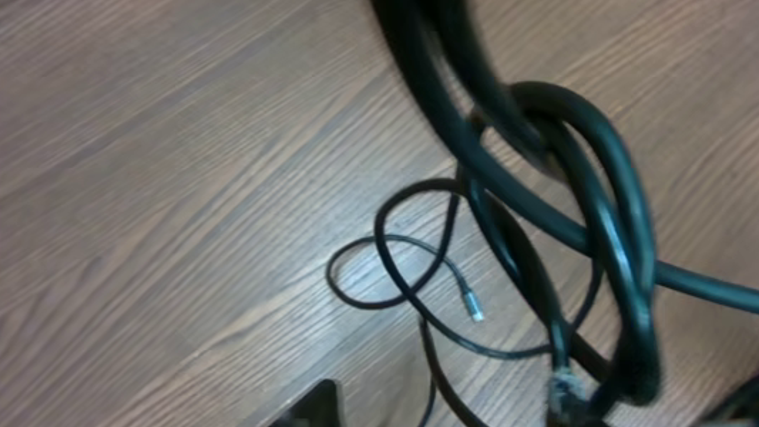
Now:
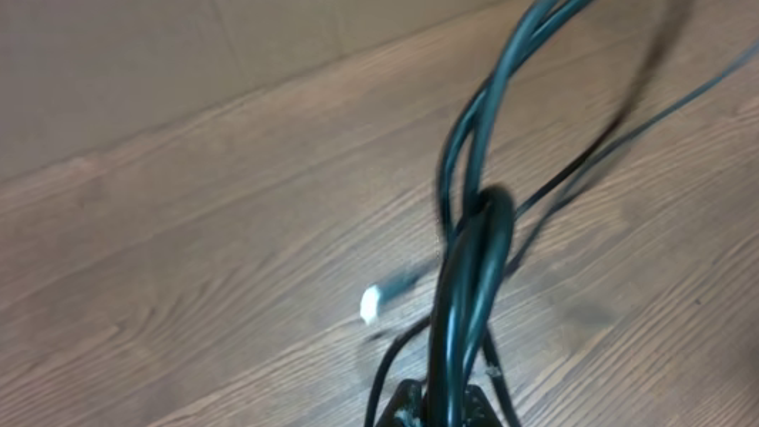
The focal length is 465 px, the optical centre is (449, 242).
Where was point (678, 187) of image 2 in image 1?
[628, 92]
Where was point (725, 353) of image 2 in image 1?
[684, 300]
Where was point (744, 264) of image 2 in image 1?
[704, 185]
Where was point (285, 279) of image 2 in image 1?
[121, 295]
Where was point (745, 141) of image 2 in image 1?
[706, 18]
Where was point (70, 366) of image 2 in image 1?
out of view
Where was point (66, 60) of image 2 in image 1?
out of view
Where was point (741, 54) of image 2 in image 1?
out of view
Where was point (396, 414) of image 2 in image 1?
on the gripper
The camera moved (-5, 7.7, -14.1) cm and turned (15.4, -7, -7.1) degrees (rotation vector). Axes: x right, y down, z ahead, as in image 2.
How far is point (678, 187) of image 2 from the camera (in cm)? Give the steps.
Same point in image 1: (628, 92)
Lens distortion: small
Without the rotation = (628, 92) rotated by (-15.4, 7, 7.1) degrees = (697, 244)
Disparity in y = 244 - 187 = 57 px
Pixels from centre = 244 - 242 = 2 px
Depth = (focal length · move down - pixels from centre · move ahead) / disparity = (465 · 7.7 - 2 · (-14.1)) / 57 = (3580.5 - (-28.2)) / 57 = 3608.7 / 57 = 63.3 cm
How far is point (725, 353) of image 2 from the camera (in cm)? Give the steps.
Same point in image 1: (684, 300)
Lens distortion: small
Without the rotation = (684, 300) rotated by (-15.4, 7, 7.1) degrees = (766, 483)
Disparity in y = 483 - 353 = 130 px
Pixels from centre = 483 - 242 = 241 px
Depth = (focal length · move down - pixels from centre · move ahead) / disparity = (465 · 7.7 - 241 · (-14.1)) / 130 = (3580.5 - (-3398.1)) / 130 = 6978.6 / 130 = 53.7 cm
